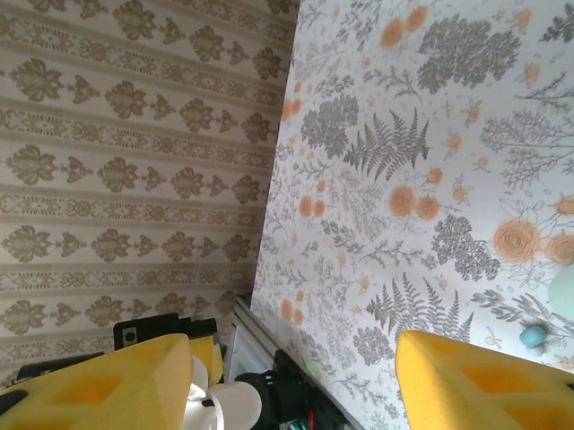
Is the white case at (235, 401) more remote from the camera than the surface at (56, 125)?

no

So how far away from us is the tiny teal-green earbud at (533, 336) in this picture?

The camera is 12.2in from the tiny teal-green earbud at (533, 336).

How much more distant from the viewpoint is the surface at (57, 314) than the surface at (514, 92)?

Just about 12.7in.

How far does the surface at (148, 389) lie from the point of view of this shot?

Close to 2.7in.

Quick one: depth of the surface at (469, 19)?

Its depth is about 15.4in.

Along the viewing direction, how far away is the surface at (198, 184)?

The camera is 29.8in from the surface at (198, 184).

